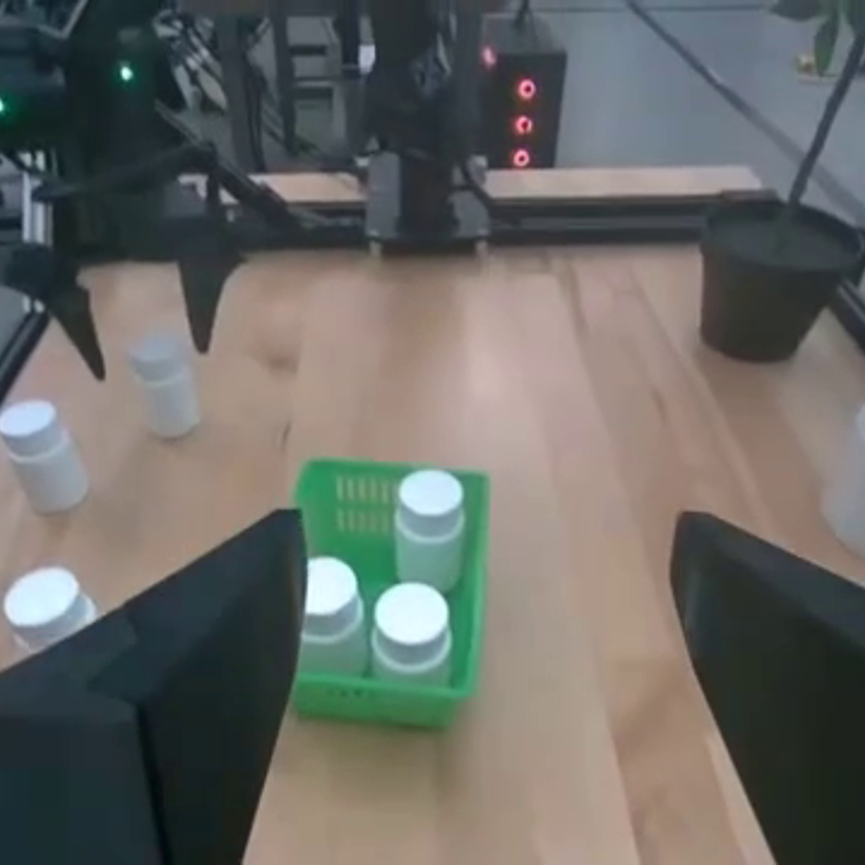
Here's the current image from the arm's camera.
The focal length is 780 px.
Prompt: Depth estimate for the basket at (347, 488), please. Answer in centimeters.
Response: 49.2

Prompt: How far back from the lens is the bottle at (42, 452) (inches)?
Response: 19.6

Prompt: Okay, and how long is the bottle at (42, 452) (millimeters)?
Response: 78

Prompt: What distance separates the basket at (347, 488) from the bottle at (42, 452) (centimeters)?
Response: 19.7

